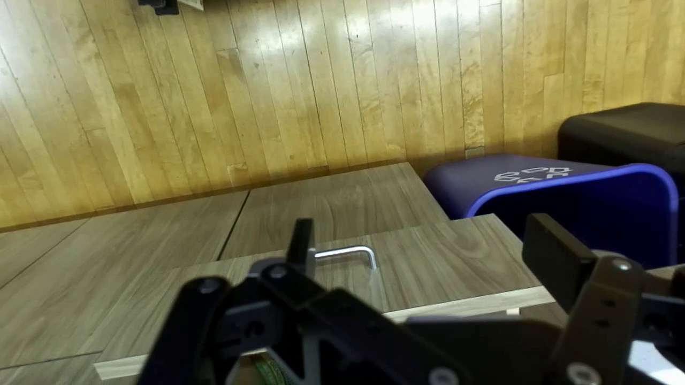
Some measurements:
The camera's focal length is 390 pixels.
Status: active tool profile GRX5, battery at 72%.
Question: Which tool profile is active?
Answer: The active tool profile is GRX5.

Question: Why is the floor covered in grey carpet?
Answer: The floor isn't carpeted; it's made of yellowish wooden boards.

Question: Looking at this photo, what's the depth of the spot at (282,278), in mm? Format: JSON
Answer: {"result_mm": 108}

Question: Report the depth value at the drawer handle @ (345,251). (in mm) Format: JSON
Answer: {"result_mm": 416}

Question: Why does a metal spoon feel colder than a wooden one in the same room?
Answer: Metal conducts heat away from your hand faster than wood does.

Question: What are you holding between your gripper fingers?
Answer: Nothing that I can see.

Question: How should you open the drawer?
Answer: Grip the metal handle firmly and pull it straight out slowly, without twisting it.

